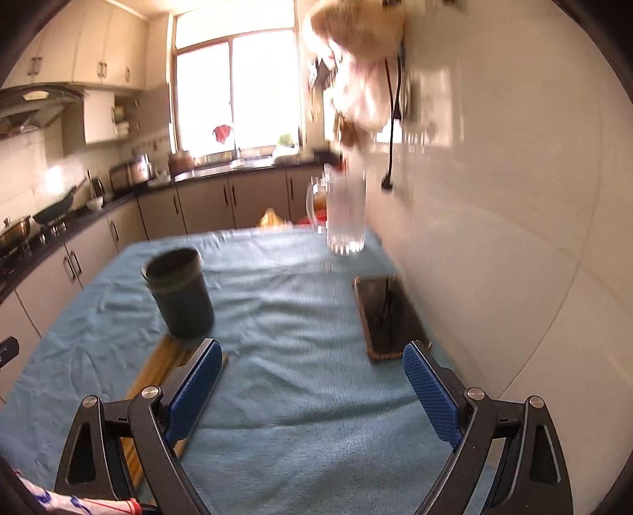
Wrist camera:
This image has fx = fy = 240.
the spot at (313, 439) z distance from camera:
0.18 meters
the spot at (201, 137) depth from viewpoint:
1.78 meters
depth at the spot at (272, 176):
1.42 meters
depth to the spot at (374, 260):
0.46 meters
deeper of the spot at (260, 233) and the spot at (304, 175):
The spot at (304, 175)
